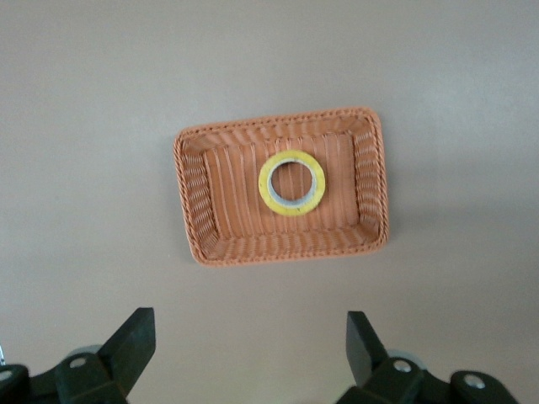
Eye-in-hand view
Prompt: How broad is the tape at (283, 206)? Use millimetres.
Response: 112 mm

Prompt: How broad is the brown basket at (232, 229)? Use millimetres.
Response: 245 mm

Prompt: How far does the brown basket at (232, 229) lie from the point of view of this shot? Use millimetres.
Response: 629 mm

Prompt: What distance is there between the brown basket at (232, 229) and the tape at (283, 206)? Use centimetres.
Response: 12.3 cm

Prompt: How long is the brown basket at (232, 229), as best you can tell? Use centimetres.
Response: 34.5 cm

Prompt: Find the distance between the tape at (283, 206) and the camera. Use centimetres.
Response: 56.4 cm

